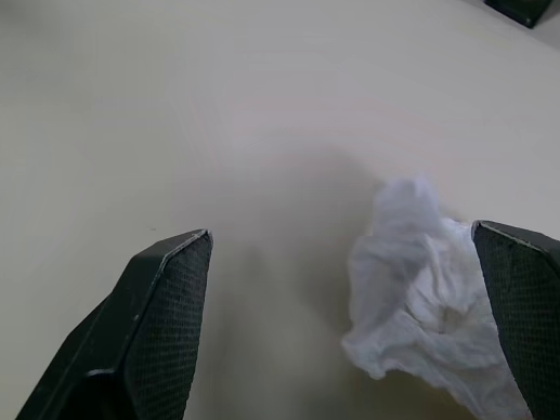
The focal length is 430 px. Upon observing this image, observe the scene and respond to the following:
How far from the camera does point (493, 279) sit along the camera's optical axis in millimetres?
88

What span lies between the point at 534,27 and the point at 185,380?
0.318m

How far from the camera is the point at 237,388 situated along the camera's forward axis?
10.7 centimetres

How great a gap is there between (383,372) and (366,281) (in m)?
0.025

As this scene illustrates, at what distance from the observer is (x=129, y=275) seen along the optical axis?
0.233ft

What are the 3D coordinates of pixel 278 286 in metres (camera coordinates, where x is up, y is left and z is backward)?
(-0.023, 0.000, -0.128)

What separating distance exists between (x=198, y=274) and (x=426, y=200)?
0.227 ft

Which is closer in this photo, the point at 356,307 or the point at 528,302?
the point at 528,302

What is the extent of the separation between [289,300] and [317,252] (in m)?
0.020

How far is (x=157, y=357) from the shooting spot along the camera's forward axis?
0.067m

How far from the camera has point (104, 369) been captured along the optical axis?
2.23 inches

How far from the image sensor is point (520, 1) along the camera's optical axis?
27.6cm

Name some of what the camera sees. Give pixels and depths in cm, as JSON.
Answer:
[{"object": "crumpled white tissue", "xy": [421, 293], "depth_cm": 10.7}]

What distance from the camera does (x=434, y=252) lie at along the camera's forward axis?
11.3 cm

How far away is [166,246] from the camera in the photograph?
0.083 m

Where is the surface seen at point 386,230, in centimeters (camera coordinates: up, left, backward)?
(-0.6, -3.1, -12.3)

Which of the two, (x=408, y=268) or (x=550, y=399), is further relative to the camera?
(x=408, y=268)
